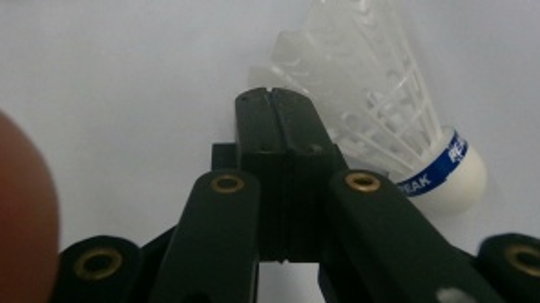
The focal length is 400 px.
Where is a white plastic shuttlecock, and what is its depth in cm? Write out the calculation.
Pixel: (343, 61)
Edges: (308, 18), (484, 186)
Apparent size = √((484 − 308)² + (186 − 18)²) = 243 px
True size ≈ 8.5 cm
Depth = focal length × true size / apparent size = 400 × 8.5 / 243 = 14.0 cm
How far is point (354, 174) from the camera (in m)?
0.079
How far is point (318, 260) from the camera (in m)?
0.084
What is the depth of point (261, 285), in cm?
13.2
